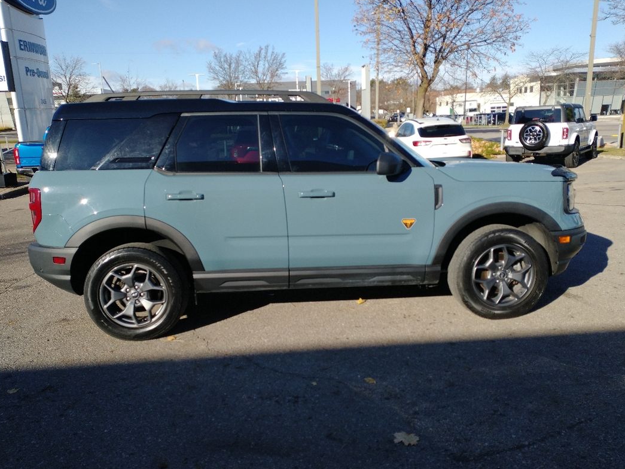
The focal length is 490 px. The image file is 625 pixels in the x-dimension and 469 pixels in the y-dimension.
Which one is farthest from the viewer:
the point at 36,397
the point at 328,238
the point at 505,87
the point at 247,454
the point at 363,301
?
the point at 505,87

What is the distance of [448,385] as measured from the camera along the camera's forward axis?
3270 millimetres

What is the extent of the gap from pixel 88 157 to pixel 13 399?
1859mm

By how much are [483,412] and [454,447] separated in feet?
1.36

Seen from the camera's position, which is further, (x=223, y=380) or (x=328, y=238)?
(x=328, y=238)

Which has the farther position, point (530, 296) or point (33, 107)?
point (33, 107)

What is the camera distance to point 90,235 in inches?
153

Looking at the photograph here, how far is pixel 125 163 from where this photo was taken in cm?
395

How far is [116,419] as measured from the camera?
9.82 feet

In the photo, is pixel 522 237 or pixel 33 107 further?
pixel 33 107

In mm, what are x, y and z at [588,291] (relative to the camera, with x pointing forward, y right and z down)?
(4963, 2755, 565)

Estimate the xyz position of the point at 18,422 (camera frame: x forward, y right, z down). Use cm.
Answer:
(298, -178, 114)

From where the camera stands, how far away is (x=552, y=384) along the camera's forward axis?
10.6ft

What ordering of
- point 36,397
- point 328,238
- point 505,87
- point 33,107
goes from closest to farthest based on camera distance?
1. point 36,397
2. point 328,238
3. point 33,107
4. point 505,87

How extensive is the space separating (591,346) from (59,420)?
3743 millimetres

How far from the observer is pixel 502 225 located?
4.32 m

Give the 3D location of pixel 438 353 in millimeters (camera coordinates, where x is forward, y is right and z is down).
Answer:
(3712, 945, 894)

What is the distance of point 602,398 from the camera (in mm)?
3070

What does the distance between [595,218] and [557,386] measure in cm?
594

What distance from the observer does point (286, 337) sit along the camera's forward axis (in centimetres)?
408

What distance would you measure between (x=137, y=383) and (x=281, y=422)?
3.72 ft

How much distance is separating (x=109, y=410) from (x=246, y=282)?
1414 mm

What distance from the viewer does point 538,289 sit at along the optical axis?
4246 mm
